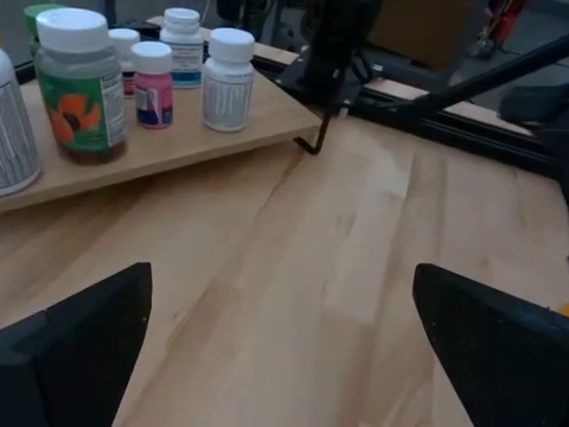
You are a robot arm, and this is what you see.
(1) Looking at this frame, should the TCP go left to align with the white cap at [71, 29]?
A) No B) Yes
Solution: B
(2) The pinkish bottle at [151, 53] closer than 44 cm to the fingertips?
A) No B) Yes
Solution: B
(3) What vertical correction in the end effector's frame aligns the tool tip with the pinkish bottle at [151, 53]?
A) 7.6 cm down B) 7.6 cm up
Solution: B
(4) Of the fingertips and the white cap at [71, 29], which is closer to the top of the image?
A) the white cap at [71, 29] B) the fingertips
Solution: A
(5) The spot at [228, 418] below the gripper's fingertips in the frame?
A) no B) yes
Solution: B
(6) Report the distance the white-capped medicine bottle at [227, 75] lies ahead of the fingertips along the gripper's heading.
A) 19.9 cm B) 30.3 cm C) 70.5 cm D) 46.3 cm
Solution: B
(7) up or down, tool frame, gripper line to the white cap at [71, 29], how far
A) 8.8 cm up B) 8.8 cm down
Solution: A
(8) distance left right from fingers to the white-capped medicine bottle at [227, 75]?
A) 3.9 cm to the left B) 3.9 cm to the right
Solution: A
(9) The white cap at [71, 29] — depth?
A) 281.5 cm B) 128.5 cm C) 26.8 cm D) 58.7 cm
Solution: C
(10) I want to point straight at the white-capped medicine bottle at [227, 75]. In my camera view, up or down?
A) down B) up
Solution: B
